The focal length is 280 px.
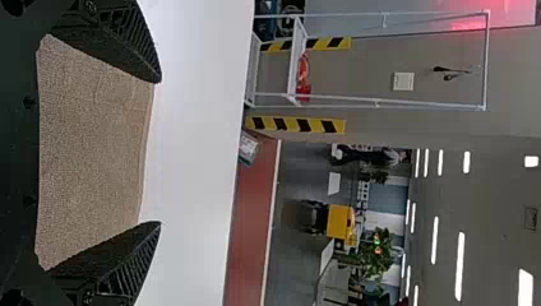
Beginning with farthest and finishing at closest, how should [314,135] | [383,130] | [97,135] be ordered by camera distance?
[314,135] → [383,130] → [97,135]

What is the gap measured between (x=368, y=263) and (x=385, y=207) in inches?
240.99

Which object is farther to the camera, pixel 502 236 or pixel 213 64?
pixel 502 236

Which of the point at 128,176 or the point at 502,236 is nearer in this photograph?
the point at 128,176

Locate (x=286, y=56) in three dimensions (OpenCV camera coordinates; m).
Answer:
(0.125, -0.755, 2.188)

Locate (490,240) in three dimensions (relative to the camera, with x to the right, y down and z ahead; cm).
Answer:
(329.0, 132.7, 409.1)

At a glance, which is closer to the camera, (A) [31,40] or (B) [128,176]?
(A) [31,40]

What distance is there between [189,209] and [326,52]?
1.954 metres

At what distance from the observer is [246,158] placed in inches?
83.49

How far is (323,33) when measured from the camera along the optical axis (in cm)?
210.0

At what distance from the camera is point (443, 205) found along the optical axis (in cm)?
706.0

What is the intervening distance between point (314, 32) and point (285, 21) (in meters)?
0.292

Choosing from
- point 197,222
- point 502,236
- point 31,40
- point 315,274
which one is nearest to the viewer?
point 31,40

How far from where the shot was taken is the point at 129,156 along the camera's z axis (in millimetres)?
272

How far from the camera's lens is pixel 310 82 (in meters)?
2.097

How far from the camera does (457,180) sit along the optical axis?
6.041 metres

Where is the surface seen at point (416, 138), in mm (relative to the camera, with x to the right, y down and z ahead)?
(1063, -98, 2003)

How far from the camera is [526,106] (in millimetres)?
1597

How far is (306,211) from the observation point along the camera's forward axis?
4.707 metres

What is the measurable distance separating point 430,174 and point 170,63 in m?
9.982

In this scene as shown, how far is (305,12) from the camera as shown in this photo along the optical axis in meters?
2.126

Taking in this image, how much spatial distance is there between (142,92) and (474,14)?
1997 mm

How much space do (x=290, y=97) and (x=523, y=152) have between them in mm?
1828
